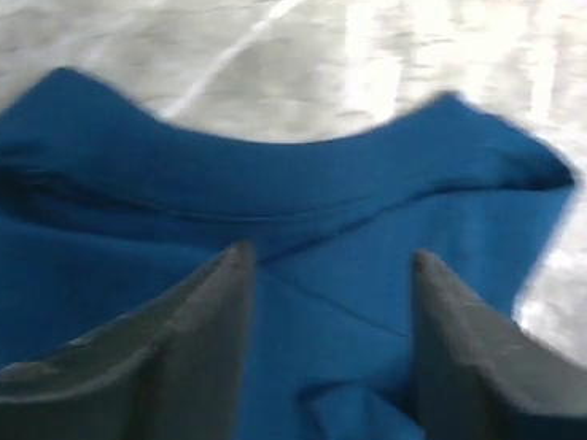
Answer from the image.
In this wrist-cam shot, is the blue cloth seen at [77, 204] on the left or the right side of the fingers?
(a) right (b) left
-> b
